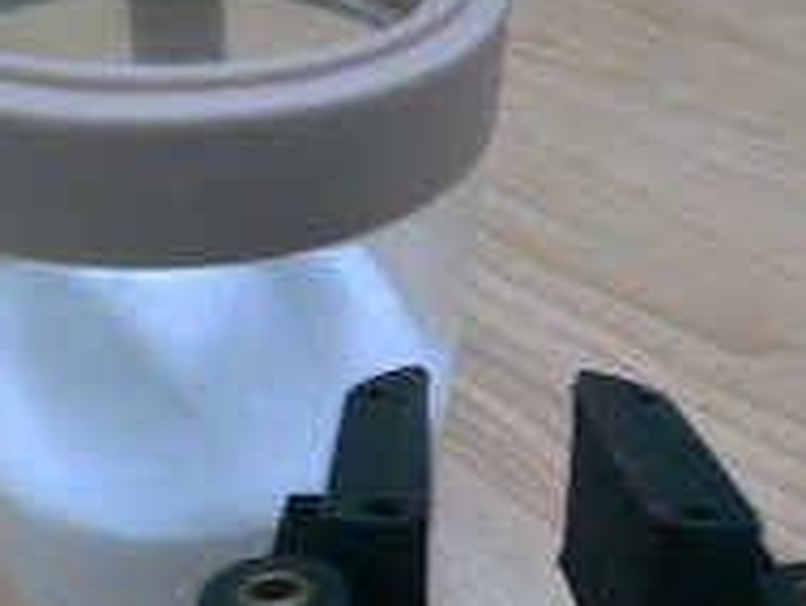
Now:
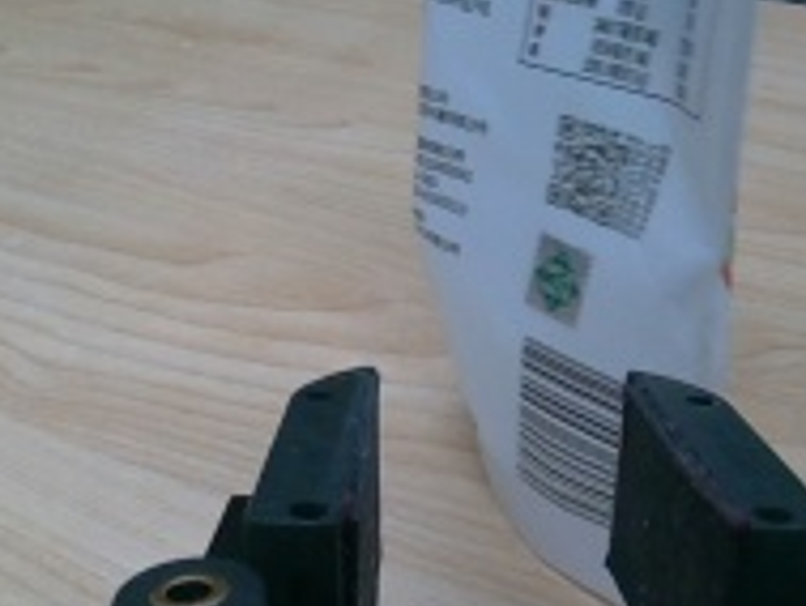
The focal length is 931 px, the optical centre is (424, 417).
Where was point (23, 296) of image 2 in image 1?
[547, 355]
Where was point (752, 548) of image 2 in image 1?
on the gripper
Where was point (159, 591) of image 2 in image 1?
on the gripper
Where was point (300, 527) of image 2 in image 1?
on the gripper
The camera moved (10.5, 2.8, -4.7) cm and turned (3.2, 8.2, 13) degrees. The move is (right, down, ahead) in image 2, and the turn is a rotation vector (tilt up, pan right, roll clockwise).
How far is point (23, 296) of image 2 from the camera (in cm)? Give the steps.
In image 1: (547, 355)
Lens distortion: small
Without the rotation = (547, 355) rotated by (-3.2, -8.2, -13) degrees = (403, 396)
Shift in x = 403 − 23 = 380 px
Pixels from centre = 403 − 424 = -21 px
Depth = (focal length × move right − pixels from centre × move ahead) / shift = (931 × 10.5 − (-21) × (-4.7)) / 380 = (9775.5 − 98.7) / 380 = 9676.8 / 380 = 25.5 cm
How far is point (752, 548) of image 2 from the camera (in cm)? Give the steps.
In image 1: it moves with the camera, so can't triangulate
Depth ≈ 7.4 cm
